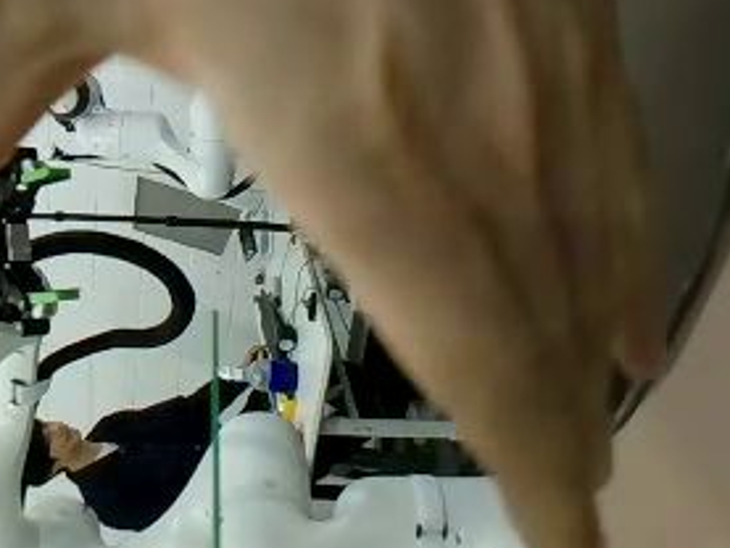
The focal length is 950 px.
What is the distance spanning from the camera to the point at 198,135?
184.2 cm

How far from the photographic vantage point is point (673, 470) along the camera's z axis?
60.1cm

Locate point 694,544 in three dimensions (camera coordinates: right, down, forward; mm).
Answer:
(216, 166, 566)

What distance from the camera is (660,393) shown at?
629 millimetres

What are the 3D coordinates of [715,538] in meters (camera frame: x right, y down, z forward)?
(0.222, 0.157, 0.545)

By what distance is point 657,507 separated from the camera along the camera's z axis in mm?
616

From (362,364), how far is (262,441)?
174.6 cm

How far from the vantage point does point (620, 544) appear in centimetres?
65.7

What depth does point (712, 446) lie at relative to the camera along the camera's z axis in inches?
22.05

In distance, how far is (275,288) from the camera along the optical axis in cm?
270.2

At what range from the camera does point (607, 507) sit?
681mm

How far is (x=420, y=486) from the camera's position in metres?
0.992

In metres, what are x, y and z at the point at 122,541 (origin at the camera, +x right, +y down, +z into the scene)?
(-0.300, 0.335, 1.122)
